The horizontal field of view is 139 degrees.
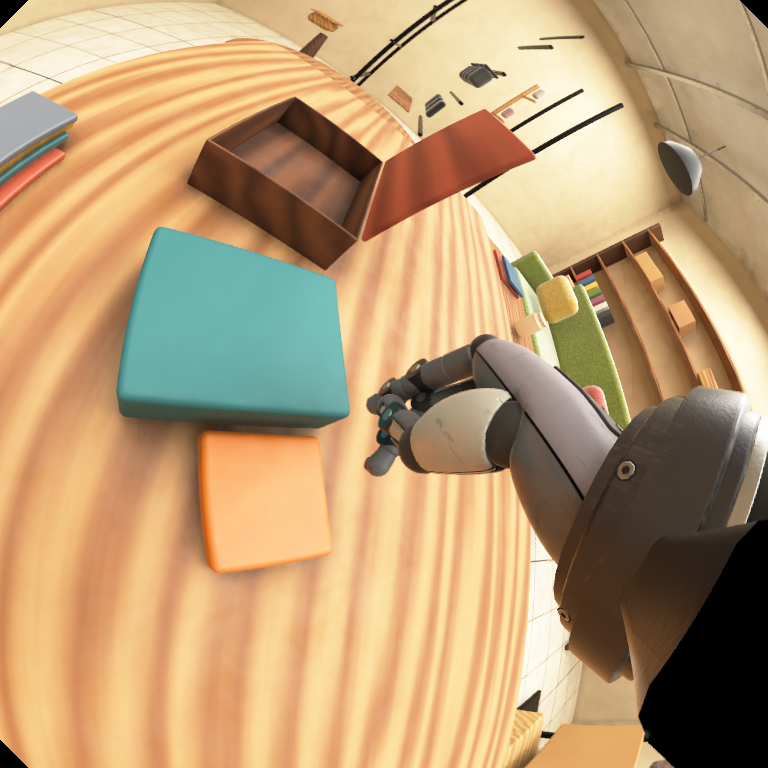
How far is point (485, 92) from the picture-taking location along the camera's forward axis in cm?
317.0

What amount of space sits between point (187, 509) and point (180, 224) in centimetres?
20.5

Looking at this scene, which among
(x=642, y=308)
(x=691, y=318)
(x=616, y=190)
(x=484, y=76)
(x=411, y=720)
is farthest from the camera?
(x=616, y=190)

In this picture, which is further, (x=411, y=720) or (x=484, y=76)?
(x=484, y=76)

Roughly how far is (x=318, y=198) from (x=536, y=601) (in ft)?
9.241

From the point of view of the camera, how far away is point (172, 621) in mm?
109

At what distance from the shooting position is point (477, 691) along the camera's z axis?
0.229 m

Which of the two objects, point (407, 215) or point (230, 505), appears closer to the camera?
point (230, 505)

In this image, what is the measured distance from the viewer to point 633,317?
334.9cm

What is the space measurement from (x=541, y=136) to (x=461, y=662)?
238.18 inches

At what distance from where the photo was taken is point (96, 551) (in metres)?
0.097

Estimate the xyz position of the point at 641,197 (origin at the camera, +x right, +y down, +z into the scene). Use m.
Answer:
(4.987, -3.612, 3.887)

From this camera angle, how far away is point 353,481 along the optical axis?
0.758 feet

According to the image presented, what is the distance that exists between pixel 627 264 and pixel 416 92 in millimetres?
4202

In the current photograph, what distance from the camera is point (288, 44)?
2423 millimetres

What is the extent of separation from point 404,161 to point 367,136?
309 mm

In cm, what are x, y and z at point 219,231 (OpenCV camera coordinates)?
(-13.4, -12.5, 21.3)

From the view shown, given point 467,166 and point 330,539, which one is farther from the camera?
point 467,166

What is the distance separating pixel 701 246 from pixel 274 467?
6864 millimetres

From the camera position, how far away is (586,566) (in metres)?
0.038

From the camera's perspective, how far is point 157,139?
0.181 meters

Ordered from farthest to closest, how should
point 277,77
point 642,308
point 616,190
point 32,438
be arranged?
point 616,190 > point 642,308 > point 277,77 > point 32,438

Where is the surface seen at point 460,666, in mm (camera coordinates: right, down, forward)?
(80, 296, 230)
